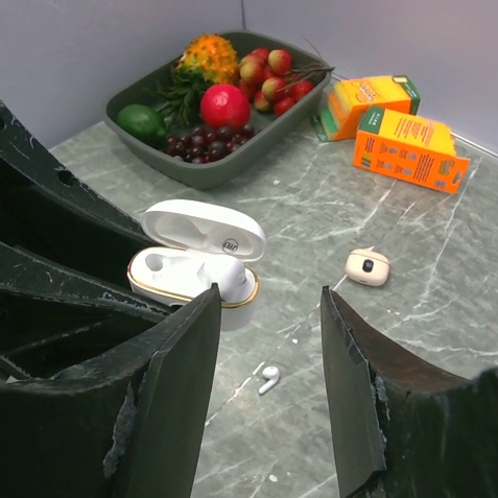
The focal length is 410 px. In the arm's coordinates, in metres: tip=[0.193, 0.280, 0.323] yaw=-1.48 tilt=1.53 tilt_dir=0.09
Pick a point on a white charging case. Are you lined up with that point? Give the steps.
White charging case: at (193, 230)
Where the gripper would land if it went straight down: (283, 464)
Error right in the image ≈ -0.033 m
Error up in the image ≈ 0.035 m
Image right, in the arm's axes = (cos(yaw), sin(yaw)) = (cos(-1.48), sin(-1.48)) = (0.091, -0.996)
Image up, in the arm's axes = (-sin(yaw), cos(yaw)) = (0.996, 0.091)
Move = error right × image right + error up × image up = -0.033 × (0.091, -0.996) + 0.035 × (0.996, 0.091) = (0.032, 0.036) m
Target = tip + move = (0.193, 0.280) + (0.032, 0.036) = (0.225, 0.316) m
Length of the move = √(0.032² + 0.036²) = 0.048 m
Lined up (within 0.02 m)? 0.048 ≥ 0.02, so no
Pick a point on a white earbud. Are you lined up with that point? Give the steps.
White earbud: at (223, 270)
Where the gripper would land if it went straight down: (283, 464)
Error right in the image ≈ -0.019 m
Error up in the image ≈ 0.016 m
Image right, in the arm's axes = (cos(yaw), sin(yaw)) = (cos(-1.48), sin(-1.48)) = (0.091, -0.996)
Image up, in the arm's axes = (-sin(yaw), cos(yaw)) = (0.996, 0.091)
Move = error right × image right + error up × image up = -0.019 × (0.091, -0.996) + 0.016 × (0.996, 0.091) = (0.014, 0.020) m
Target = tip + move = (0.193, 0.280) + (0.014, 0.020) = (0.207, 0.300) m
Length of the move = √(0.014² + 0.020²) = 0.024 m
Lined up (within 0.02 m)? 0.024 ≥ 0.02, so no
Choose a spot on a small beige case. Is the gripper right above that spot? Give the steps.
Small beige case: at (366, 266)
Where the gripper would land if it went straight down: (283, 464)
Error right in the image ≈ 0.101 m
Error up in the image ≈ 0.217 m
Image right, in the arm's axes = (cos(yaw), sin(yaw)) = (cos(-1.48), sin(-1.48)) = (0.091, -0.996)
Image up, in the arm's axes = (-sin(yaw), cos(yaw)) = (0.996, 0.091)
Move = error right × image right + error up × image up = 0.101 × (0.091, -0.996) + 0.217 × (0.996, 0.091) = (0.225, -0.081) m
Target = tip + move = (0.193, 0.280) + (0.225, -0.081) = (0.418, 0.199) m
Length of the move = √(0.225² + (-0.081)²) = 0.239 m
Lined up (within 0.02 m)? 0.239 ≥ 0.02, so no
